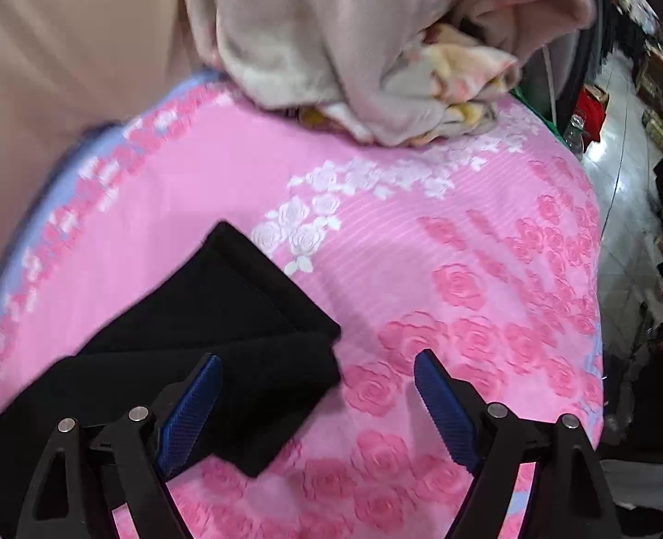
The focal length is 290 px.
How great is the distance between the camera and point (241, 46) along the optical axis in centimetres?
21.6

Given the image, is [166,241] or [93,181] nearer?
[166,241]

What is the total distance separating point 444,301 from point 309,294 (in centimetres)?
8.4

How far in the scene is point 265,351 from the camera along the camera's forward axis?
5.85 inches

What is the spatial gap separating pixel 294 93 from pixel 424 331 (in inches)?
9.41

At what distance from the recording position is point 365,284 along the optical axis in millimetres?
175

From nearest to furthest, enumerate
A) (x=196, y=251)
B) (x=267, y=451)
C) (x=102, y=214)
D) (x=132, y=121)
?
(x=267, y=451) < (x=196, y=251) < (x=102, y=214) < (x=132, y=121)

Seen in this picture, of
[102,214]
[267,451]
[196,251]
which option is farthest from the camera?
[102,214]

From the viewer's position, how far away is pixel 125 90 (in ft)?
0.871

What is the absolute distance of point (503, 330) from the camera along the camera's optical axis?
0.486ft

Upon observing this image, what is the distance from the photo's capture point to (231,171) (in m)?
0.223

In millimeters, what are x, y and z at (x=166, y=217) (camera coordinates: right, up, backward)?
(-141, 45, -213)

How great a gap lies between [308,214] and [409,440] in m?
0.162

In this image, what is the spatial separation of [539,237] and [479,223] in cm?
5.2

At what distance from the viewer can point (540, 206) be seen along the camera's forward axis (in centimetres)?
18.3

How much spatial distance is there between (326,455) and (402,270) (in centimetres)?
11.8

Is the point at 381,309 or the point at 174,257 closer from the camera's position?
the point at 381,309

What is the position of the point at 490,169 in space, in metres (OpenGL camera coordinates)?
(0.136, 0.085, -0.205)

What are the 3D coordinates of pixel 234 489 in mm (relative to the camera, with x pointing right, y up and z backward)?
(-56, -131, -125)

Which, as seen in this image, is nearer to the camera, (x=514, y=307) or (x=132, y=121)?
(x=514, y=307)

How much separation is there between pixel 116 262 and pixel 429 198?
268mm

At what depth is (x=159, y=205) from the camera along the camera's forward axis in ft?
0.723

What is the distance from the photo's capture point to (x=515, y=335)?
0.145m
